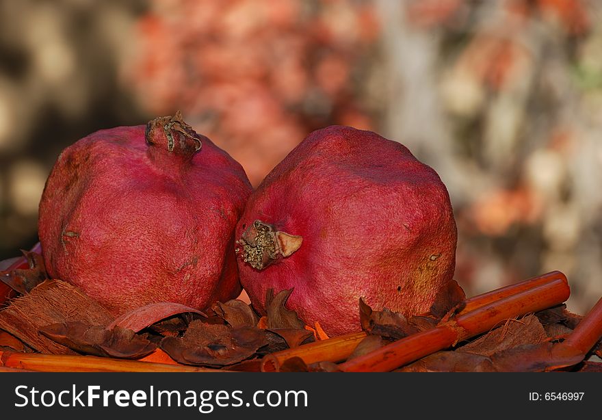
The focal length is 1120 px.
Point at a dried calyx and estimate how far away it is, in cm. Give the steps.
Location: (266, 245)
Edges: (237, 247), (302, 241)
Span in pixels = sqrt((302 - 237)**2 + (247 - 241)**2) = 65 px
Actual span ~ 2.4 cm
Depth = focal length * actual span / span in pixels = 1120 * 2.4 / 65 = 41.4 cm
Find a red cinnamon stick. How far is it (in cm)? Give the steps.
Location: (462, 326)
Edges: (341, 369), (566, 285)
Span in pixels = sqrt((566 - 341)**2 + (369 - 285)**2) = 240 px
Actual span ~ 8.6 cm
Depth = focal length * actual span / span in pixels = 1120 * 8.6 / 240 = 40.1 cm
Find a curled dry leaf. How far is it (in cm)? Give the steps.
Location: (98, 339)
Edges: (40, 330), (156, 347)
Span in pixels = sqrt((156 - 40)**2 + (347 - 330)**2) = 117 px
Actual span ~ 4.2 cm
Depth = focal length * actual span / span in pixels = 1120 * 4.2 / 117 = 40.2 cm
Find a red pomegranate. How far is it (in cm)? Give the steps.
Location: (347, 230)
Edges: (238, 241), (453, 220)
Span in pixels = sqrt((453 - 238)**2 + (241 - 220)**2) = 216 px
Actual span ~ 8.0 cm
Depth = focal length * actual span / span in pixels = 1120 * 8.0 / 216 = 41.5 cm
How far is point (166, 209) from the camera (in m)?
0.425
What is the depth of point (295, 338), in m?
0.400
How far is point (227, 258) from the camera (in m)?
0.448
